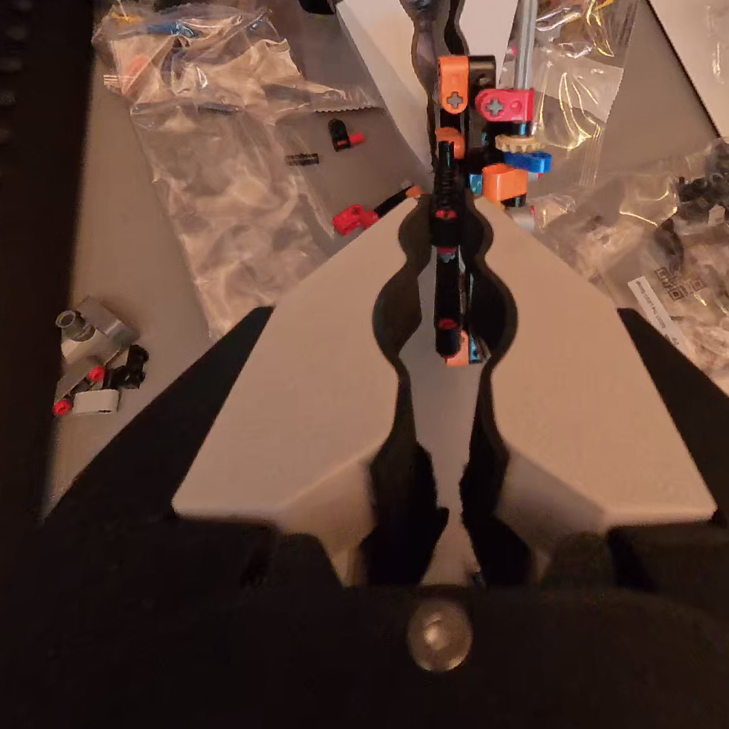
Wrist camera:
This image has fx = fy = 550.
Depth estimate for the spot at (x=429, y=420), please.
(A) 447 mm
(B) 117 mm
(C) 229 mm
C
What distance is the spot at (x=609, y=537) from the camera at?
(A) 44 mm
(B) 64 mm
B
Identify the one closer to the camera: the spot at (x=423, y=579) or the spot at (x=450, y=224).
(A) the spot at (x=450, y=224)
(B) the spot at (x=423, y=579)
A
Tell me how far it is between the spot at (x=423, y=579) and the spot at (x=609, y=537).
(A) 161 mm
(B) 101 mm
A
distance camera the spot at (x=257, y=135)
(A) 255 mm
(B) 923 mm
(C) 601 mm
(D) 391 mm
A
